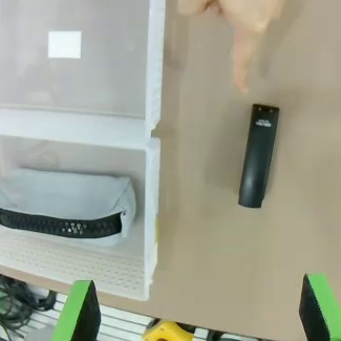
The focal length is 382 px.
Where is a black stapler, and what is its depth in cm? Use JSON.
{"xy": [257, 154], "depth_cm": 41.8}
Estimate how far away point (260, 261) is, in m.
0.512
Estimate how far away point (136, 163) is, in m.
0.497
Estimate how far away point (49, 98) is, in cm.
49.2
